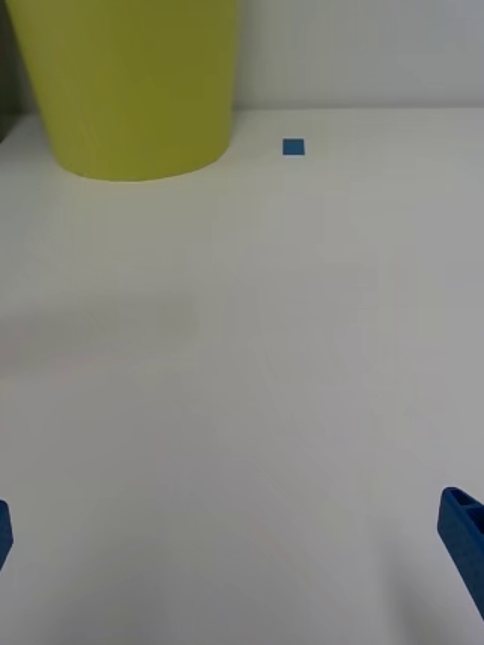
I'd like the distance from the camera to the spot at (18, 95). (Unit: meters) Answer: The depth is 0.599 m.
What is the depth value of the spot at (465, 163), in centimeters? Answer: Roughly 49.5 cm from the viewpoint.
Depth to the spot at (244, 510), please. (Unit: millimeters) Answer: Close to 226 mm.
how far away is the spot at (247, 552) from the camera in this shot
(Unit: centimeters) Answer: It's 21.1 cm away.
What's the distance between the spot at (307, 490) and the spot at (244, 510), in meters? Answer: Best guess: 0.027 m.
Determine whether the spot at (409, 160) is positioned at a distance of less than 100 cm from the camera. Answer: yes
